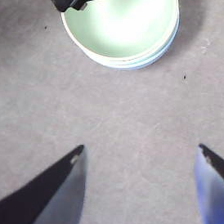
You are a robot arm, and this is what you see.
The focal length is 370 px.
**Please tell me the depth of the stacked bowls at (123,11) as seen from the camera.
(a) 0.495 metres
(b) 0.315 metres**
a

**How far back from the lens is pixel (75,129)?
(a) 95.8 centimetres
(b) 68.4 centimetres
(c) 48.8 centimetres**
c

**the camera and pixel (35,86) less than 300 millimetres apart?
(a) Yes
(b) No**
b

